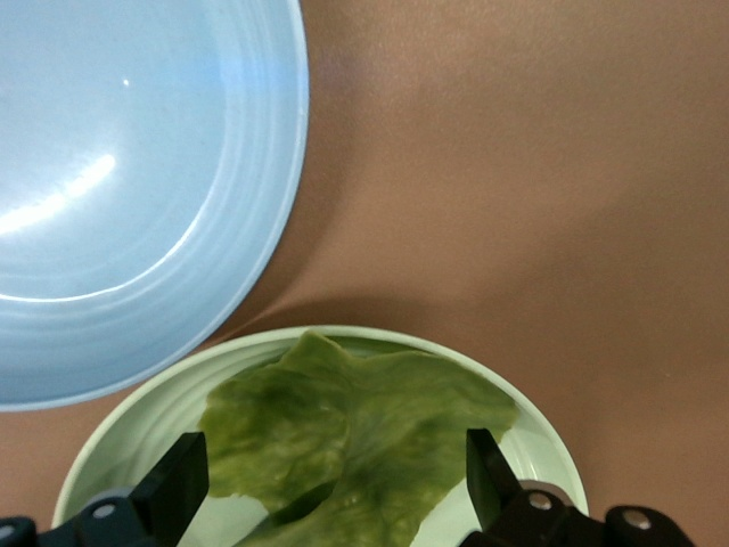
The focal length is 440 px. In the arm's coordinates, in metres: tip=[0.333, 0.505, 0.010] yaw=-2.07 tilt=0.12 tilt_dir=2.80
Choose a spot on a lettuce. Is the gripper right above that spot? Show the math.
Lettuce: at (353, 439)
Spot straight below the gripper: (338, 429)
Gap right in the picture ≈ 0.006 m
Gap up in the picture ≈ -0.005 m
Picture right, in the arm's axes = (cos(yaw), sin(yaw)) = (cos(-2.07), sin(-2.07)) = (-0.479, -0.878)
Picture up, in the arm's axes = (-sin(yaw), cos(yaw)) = (0.878, -0.479)
Move = gap right × picture right + gap up × picture up = 0.006 × (-0.479, -0.878) + (-0.005) × (0.878, -0.479) = (-0.007, -0.003) m
Target = tip + move = (0.333, 0.505) + (-0.007, -0.003) = (0.326, 0.502) m
Distance to move = √((-0.007)² + (-0.003)²) = 0.008 m
Lined up (within 0.02 m)? 0.008 < 0.02, so yes
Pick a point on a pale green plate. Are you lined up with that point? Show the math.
Pale green plate: at (535, 416)
Spot straight below the gripper: (338, 429)
Gap right in the picture ≈ 0.069 m
Gap up in the picture ≈ 0.013 m
Picture right, in the arm's axes = (cos(yaw), sin(yaw)) = (cos(-2.07), sin(-2.07)) = (-0.479, -0.878)
Picture up, in the arm's axes = (-sin(yaw), cos(yaw)) = (0.878, -0.479)
Move = gap right × picture right + gap up × picture up = 0.069 × (-0.479, -0.878) + 0.013 × (0.878, -0.479) = (-0.022, -0.067) m
Target = tip + move = (0.333, 0.505) + (-0.022, -0.067) = (0.311, 0.438) m
Distance to move = √((-0.022)² + (-0.067)²) = 0.071 m
Lined up (within 0.02 m)? 0.071 ≥ 0.02, so no
